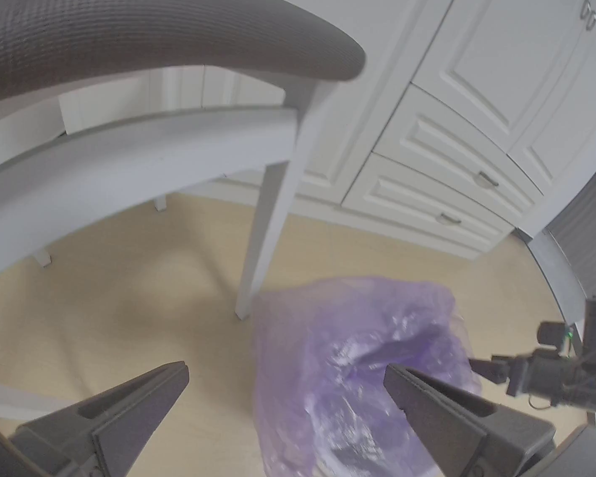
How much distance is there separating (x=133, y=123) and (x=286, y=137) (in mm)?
99

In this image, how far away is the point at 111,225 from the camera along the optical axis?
17.46 inches

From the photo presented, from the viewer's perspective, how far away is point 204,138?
10.1 centimetres

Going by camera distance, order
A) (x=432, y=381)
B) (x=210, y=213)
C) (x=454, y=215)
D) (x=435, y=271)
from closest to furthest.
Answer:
(x=432, y=381), (x=210, y=213), (x=454, y=215), (x=435, y=271)

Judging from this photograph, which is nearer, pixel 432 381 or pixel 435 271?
pixel 432 381

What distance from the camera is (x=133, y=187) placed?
84 mm

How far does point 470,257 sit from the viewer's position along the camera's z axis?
2.861ft

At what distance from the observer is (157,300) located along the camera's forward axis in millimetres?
374

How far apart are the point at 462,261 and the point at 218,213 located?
1.026 metres

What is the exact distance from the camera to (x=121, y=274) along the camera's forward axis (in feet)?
1.239

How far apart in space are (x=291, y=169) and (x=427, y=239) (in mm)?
781

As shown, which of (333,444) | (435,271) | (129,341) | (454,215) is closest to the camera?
(333,444)

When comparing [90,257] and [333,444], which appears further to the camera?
[90,257]

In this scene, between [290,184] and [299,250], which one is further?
[299,250]

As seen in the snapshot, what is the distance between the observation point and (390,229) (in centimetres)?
73.2

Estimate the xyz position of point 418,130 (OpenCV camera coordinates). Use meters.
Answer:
(0.284, -0.258, 0.454)

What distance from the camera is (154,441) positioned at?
0.212 metres

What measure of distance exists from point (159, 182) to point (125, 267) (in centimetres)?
43.7

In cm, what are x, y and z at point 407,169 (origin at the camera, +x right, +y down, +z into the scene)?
(29.0, -18.6, 53.8)

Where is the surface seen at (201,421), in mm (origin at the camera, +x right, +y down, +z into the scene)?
(-157, 299, 263)

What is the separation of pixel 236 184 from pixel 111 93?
0.389m

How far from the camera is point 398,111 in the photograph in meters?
0.426

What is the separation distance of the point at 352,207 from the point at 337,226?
0.300 ft
